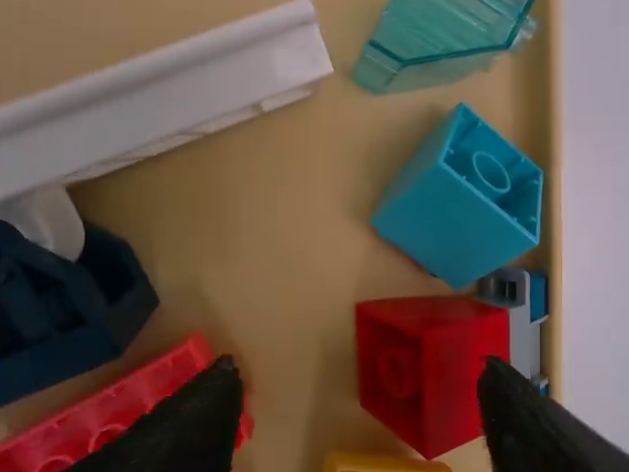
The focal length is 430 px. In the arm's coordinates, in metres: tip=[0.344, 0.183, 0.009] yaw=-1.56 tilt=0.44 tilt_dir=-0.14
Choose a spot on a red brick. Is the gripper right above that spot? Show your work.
Red brick: pixel (117, 419)
Spot straight below the gripper: (349, 336)
Error right in the picture: about -0.062 m
Error up in the picture: about -0.017 m
Picture right, in the arm's axes = (cos(yaw), sin(yaw)) = (cos(-1.56), sin(-1.56)) = (0.011, -1.000)
Picture up, in the arm's axes = (-sin(yaw), cos(yaw)) = (1.000, 0.011)
Move = error right * picture right + error up * picture up = -0.062 * (0.011, -1.000) + (-0.017) * (1.000, 0.011) = (-0.018, 0.062) m
Goal = tip + move = (0.344, 0.183) + (-0.018, 0.062) = (0.326, 0.245) m
Distance to move = sqrt((-0.018)^2 + 0.062^2) = 0.065 m
Lined up (within 0.02 m)? 0.065 >= 0.02, so no
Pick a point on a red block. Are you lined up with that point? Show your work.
Red block: pixel (440, 358)
Spot straight below the gripper: (349, 336)
Error right in the picture: about 0.021 m
Error up in the picture: about 0.002 m
Picture right, in the arm's axes = (cos(yaw), sin(yaw)) = (cos(-1.56), sin(-1.56)) = (0.011, -1.000)
Picture up, in the arm's axes = (-sin(yaw), cos(yaw)) = (1.000, 0.011)
Move = error right * picture right + error up * picture up = 0.021 * (0.011, -1.000) + 0.002 * (1.000, 0.011) = (0.002, -0.021) m
Goal = tip + move = (0.344, 0.183) + (0.002, -0.021) = (0.346, 0.162) m
Distance to move = sqrt(0.002^2 + (-0.021)^2) = 0.021 m
Lined up (within 0.02 m)? 0.021 >= 0.02, so no
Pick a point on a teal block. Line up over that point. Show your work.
Teal block: pixel (462, 204)
Spot straight below the gripper: (349, 336)
Error right in the picture: about 0.025 m
Error up in the picture: about 0.039 m
Picture right, in the arm's axes = (cos(yaw), sin(yaw)) = (cos(-1.56), sin(-1.56)) = (0.011, -1.000)
Picture up, in the arm's axes = (-sin(yaw), cos(yaw)) = (1.000, 0.011)
Move = error right * picture right + error up * picture up = 0.025 * (0.011, -1.000) + 0.039 * (1.000, 0.011) = (0.039, -0.025) m
Goal = tip + move = (0.344, 0.183) + (0.039, -0.025) = (0.383, 0.158) m
Distance to move = sqrt(0.039^2 + (-0.025)^2) = 0.046 m
Already lined up (within 0.02 m)? 0.046 >= 0.02, so no
